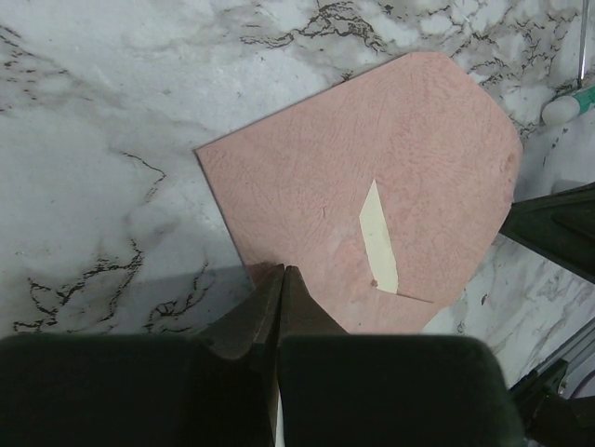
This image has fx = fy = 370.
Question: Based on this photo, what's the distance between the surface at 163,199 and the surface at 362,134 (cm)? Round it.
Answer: Around 9 centimetres, point to point.

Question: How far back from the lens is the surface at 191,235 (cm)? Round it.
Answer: Approximately 13 centimetres.

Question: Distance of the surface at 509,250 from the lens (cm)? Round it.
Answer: It's roughly 30 centimetres from the lens.

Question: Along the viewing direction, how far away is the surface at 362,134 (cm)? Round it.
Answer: It's about 16 centimetres away.

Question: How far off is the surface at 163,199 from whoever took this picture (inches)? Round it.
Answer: Approximately 5 inches.

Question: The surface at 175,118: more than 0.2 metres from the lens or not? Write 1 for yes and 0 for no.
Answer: 0

